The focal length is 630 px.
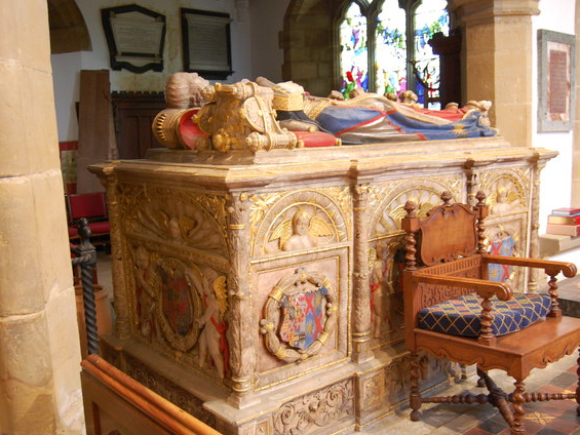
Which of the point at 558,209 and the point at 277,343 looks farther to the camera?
the point at 558,209

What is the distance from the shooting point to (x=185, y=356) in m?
3.19

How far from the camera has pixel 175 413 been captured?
146 centimetres

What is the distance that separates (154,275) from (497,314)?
69.4 inches

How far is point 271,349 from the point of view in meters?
2.87

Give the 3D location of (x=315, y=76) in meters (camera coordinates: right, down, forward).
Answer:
(0.37, -2.02, 8.95)

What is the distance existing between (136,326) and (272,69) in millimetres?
6112

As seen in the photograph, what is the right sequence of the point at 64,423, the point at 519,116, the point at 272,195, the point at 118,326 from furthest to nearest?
the point at 519,116 → the point at 118,326 → the point at 272,195 → the point at 64,423

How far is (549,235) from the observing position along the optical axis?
5.39m

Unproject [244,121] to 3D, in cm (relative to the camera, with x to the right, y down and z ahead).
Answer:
(-21, -44, 284)

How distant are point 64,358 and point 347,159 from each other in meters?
1.80

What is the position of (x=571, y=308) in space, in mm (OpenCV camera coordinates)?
(2086, 674, 4608)

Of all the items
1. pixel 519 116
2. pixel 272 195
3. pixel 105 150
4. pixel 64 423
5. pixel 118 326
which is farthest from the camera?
pixel 105 150

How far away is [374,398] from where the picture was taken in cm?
324

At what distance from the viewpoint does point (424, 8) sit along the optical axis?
780 centimetres

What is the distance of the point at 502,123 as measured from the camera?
5.02 m

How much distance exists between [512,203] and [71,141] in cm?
540

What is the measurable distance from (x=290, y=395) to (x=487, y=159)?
1828 mm

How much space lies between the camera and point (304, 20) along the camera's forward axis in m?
8.72

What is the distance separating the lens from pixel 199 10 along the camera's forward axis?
8.56m

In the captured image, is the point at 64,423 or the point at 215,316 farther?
the point at 215,316

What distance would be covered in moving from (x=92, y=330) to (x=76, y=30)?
565cm

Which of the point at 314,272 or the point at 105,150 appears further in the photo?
the point at 105,150
